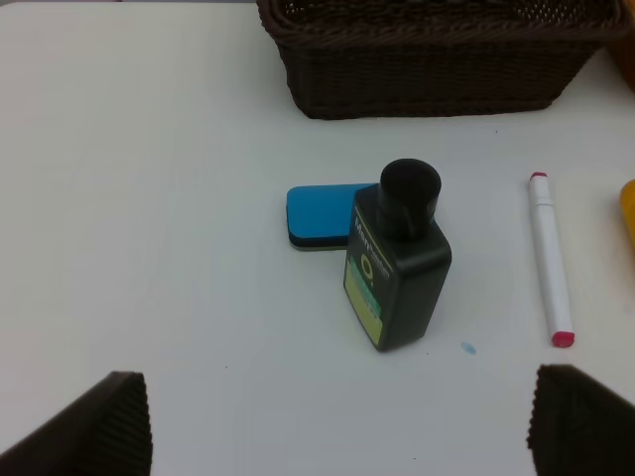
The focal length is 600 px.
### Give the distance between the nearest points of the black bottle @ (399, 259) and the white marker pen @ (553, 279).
0.089 metres.

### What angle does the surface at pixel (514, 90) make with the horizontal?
80 deg.

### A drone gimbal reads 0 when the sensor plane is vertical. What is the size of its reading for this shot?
54 deg.

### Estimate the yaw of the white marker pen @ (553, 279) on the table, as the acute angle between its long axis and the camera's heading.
1 deg.

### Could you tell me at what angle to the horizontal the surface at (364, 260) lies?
89 deg.

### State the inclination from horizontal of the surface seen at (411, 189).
2 deg.

